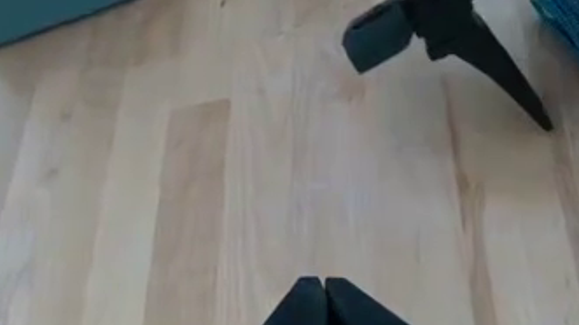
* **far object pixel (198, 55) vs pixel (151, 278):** Pixel (198, 55).
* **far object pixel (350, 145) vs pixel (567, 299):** Pixel (350, 145).
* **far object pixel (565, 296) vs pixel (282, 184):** Pixel (282, 184).
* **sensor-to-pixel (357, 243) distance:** 12.2 in.
